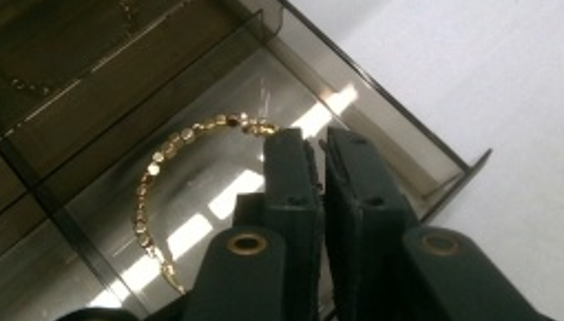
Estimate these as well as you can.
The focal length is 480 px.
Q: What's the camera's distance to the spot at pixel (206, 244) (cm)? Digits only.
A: 12.2
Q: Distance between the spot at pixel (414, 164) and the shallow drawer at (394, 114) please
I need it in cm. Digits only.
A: 1.6
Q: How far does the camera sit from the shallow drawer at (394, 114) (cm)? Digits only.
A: 14.1
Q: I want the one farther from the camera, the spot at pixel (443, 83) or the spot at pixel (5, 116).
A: spot at pixel (443, 83)
